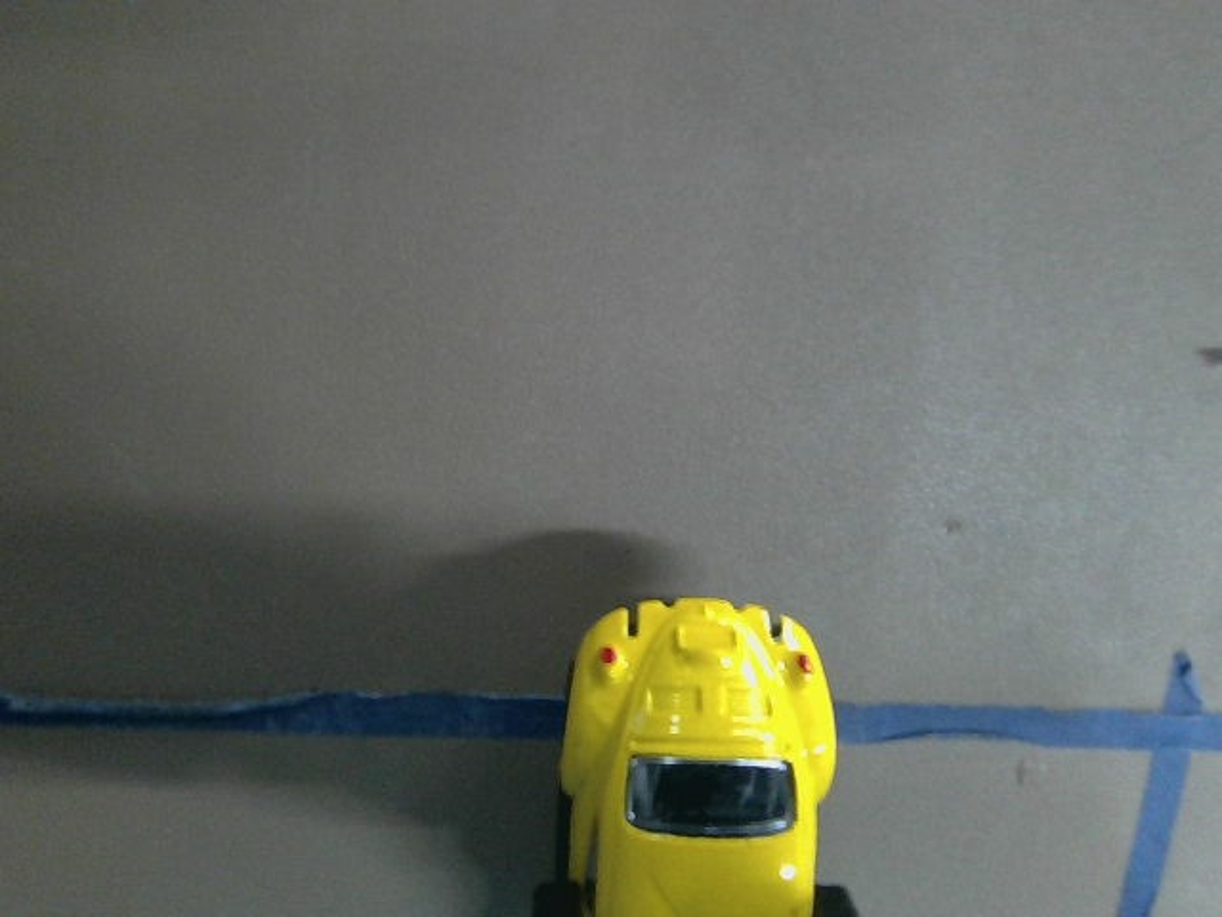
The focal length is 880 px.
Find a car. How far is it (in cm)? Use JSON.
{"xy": [697, 755], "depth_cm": 12.9}
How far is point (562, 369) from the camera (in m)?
0.17
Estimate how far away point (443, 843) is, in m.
0.18
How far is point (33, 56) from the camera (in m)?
0.15
